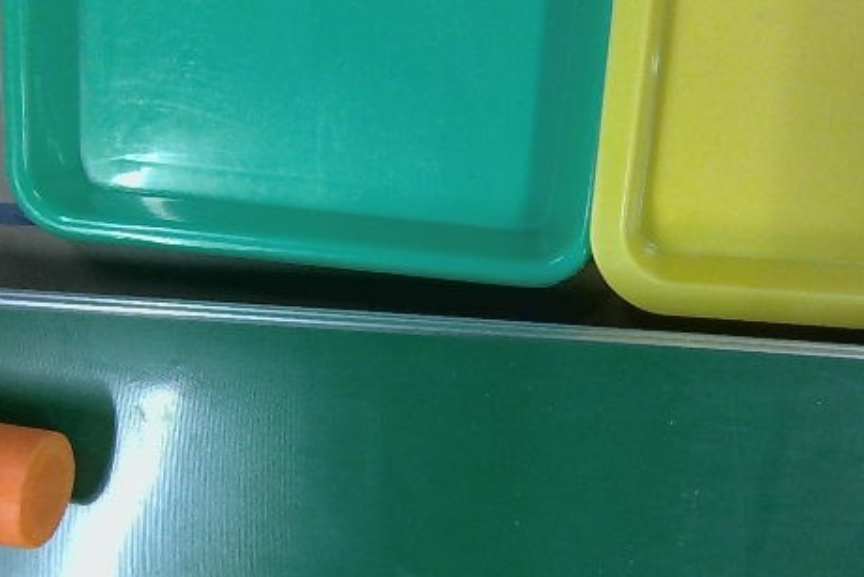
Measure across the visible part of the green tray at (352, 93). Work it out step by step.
True size ≈ 24.4 cm
Opposite edges: (6, 100), (600, 100)
Size in the image = 600 - 6 = 594 px
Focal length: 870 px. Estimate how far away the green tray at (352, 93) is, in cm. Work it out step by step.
Depth = focal length · true size / size in the image = 870 · 24.4 / 594 = 35.7 cm
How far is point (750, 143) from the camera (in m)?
0.375
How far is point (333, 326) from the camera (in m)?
0.332
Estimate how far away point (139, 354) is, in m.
0.337
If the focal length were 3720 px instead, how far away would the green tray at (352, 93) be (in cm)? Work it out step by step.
Depth = focal length · true size / size in the image = 3720 · 24.4 / 594 = 152.8 cm
